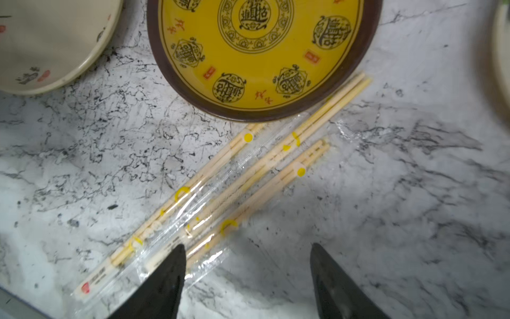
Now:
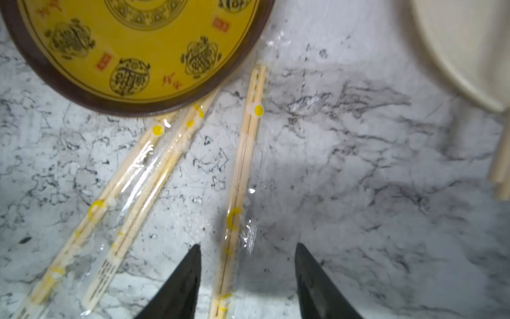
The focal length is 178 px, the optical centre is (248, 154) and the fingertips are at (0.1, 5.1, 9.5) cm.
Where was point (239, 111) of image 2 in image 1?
[317, 130]
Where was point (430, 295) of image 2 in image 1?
out of view
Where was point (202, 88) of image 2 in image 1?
[291, 107]
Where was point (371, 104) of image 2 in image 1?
[441, 144]
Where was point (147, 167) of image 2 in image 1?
[231, 166]
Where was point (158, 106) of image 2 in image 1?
[249, 115]
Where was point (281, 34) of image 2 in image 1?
[362, 71]
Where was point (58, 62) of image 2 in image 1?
[177, 68]
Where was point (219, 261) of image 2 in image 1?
[277, 260]
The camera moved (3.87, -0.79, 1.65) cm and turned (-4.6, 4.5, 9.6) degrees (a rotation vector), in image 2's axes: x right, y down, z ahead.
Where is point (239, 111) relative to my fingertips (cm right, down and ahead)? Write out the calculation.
In image 1: (317, 130)
Lens distortion: small
With the camera's turn undone = (317, 130) rotated by (4.6, -4.5, -9.6) degrees = (296, 106)
Disparity in x = 296 − 239 = 57 px
Pixels from centre = 296 − 248 = 48 px
Depth = (focal length × move right − pixels from centre × move ahead) ÷ disparity = (178 × 3.87 − 48 × 1.65) ÷ 57 = (688.86 − 79.2) ÷ 57 = 609.66 ÷ 57 = 10.7 cm
Right of the camera ≈ -0.5 cm
Down from the camera ≈ -2.4 cm
From the fingertips = (right, down, depth) − fingertips = (-0.5, -2.4, 10.7) − (0.1, 5.1, 9.5) = (-0.6, -7.5, 1.2) cm
Between the fingers? no
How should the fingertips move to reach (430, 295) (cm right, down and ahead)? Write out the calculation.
In image 1: out of view, so can't triangulate
Depth by eye ≈ 10.6 cm
Right of the camera ≈ 10.8 cm
Down from the camera ≈ 7.8 cm
From the fingertips = (right, down, depth) − fingertips = (10.8, 7.8, 10.6) − (0.1, 5.1, 9.5) = (10.7, 2.7, 1.1) cm
Between the fingers? no
